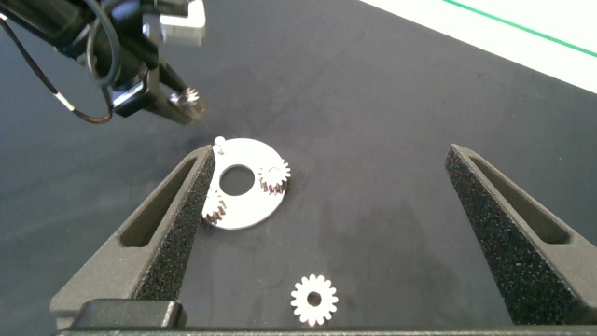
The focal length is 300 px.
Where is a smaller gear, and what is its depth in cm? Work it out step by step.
Position in the image: (215, 206)
Endpoints: (209, 223), (219, 193)
Apparent size = √((219 − 209)² + (223 − 193)²) = 32 px
Physical size ≈ 4.0 cm
Depth = focal length × physical size / apparent size = 300 × 4.0 / 32 = 37.5 cm
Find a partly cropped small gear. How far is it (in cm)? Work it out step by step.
Position in the image: (313, 301)
Endpoints: (291, 304), (335, 295)
Apparent size = √((335 − 291)² + (304 − 295)²) = 45 px
Physical size ≈ 4.8 cm
Depth = focal length × physical size / apparent size = 300 × 4.8 / 45 = 32.0 cm
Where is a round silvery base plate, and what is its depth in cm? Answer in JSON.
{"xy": [247, 153], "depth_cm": 43.8}
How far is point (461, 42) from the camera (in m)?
0.586
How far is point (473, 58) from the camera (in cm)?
56.3
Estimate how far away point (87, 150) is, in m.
0.452
